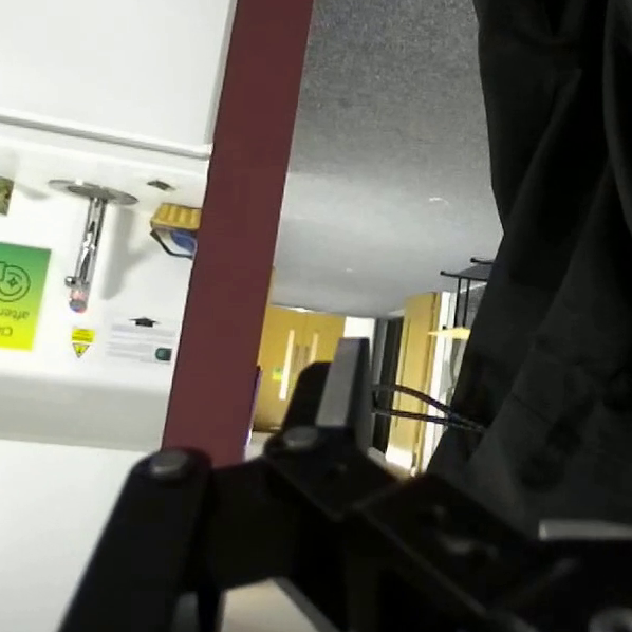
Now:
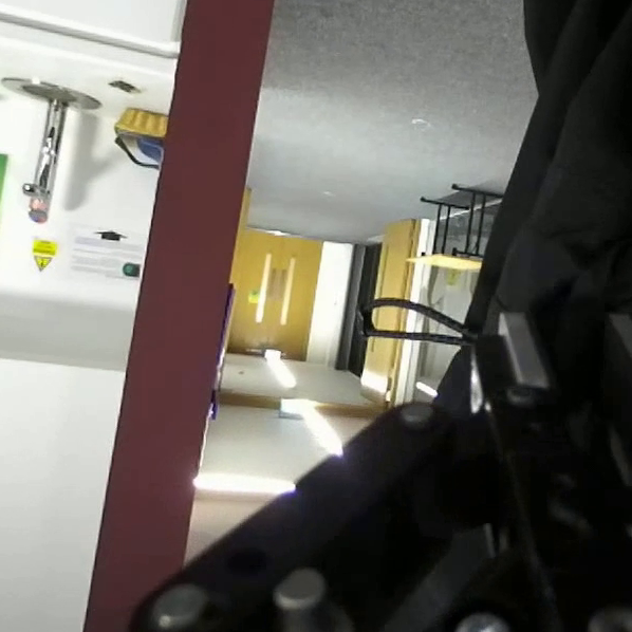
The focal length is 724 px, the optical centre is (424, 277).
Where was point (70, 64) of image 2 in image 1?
[110, 167]
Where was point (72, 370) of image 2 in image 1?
[107, 452]
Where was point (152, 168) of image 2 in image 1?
[185, 258]
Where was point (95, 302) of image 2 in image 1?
[129, 386]
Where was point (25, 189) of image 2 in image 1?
[67, 281]
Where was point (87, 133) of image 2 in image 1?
[124, 227]
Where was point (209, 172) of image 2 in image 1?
[238, 262]
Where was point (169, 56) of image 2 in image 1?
[202, 157]
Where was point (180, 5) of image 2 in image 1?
[211, 111]
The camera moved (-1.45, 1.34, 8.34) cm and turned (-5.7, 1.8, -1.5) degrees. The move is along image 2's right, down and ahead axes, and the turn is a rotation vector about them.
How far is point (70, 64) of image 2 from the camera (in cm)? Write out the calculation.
Match in image 1: (110, 167)
Lens distortion: small
With the camera's turn undone = (110, 167) rotated by (5.7, -1.8, 1.5) degrees = (80, 81)
Parallax in y = 81 − 64 = 17 px
Pixels from centre = 81 − 277 = -196 px
Depth = (focal length × move down − pixels from centre × move ahead) ÷ parallax = (724 × 1.34 − (-196) × 8.34) ÷ 17 = (970.16 − (-1634.64)) ÷ 17 = 2604.8 ÷ 17 = 153.2 cm
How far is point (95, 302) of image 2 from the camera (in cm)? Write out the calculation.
Match in image 1: (129, 386)
Lens distortion: small
With the camera's turn undone = (129, 386) rotated by (5.7, -1.8, 1.5) degrees = (103, 306)
Parallax in x = 103 − 95 = 8 px, too small to triangulate
Depth ≈ 192.8 cm
